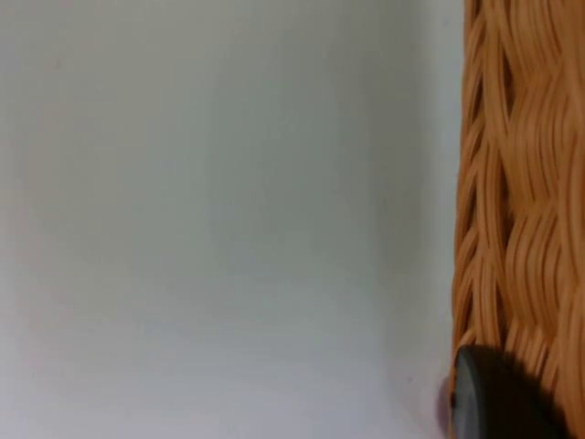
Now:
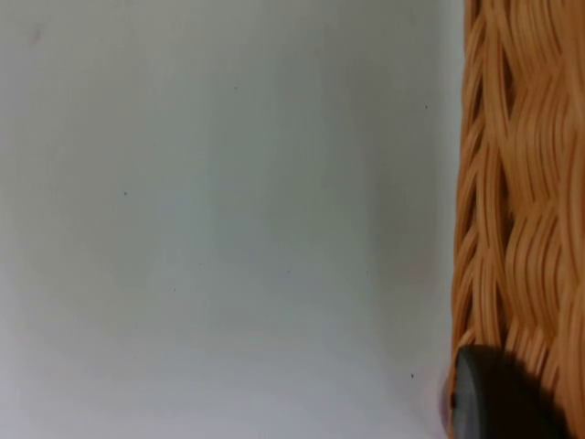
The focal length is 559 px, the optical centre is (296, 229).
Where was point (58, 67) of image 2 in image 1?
[76, 93]
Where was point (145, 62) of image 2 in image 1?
[158, 89]
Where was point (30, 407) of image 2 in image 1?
[42, 412]
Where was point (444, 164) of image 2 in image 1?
[440, 186]
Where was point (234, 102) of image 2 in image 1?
[241, 127]
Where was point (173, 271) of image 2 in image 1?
[179, 285]
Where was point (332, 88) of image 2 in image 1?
[334, 113]
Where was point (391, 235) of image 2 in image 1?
[388, 254]
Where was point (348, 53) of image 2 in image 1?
[350, 81]
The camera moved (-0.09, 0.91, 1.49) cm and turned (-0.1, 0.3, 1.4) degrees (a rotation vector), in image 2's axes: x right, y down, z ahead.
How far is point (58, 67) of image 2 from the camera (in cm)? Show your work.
In image 1: (76, 93)
Lens distortion: small
Without the rotation = (76, 93) rotated by (0.1, -0.3, -1.4) degrees = (69, 97)
Shift in y = 97 - 67 = 30 px
Pixels from centre = 97 - 229 = -132 px
Depth = (focal length * move down - pixels from centre * move ahead) / shift = (559 * 0.91 - (-132) * 1.49) / 30 = (508.69 - (-196.68)) / 30 = 705.37 / 30 = 23.5 cm
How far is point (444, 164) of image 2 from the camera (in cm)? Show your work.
In image 1: (440, 186)
Lens distortion: small
Without the rotation = (440, 186) rotated by (0.1, -0.3, -1.4) degrees = (436, 182)
Shift in y = 182 - 164 = 18 px
Pixels from centre = 182 - 229 = -47 px
Depth = (focal length * move down - pixels from centre * move ahead) / shift = (559 * 0.91 - (-47) * 1.49) / 18 = (508.69 - (-70.03)) / 18 = 578.72 / 18 = 32.2 cm
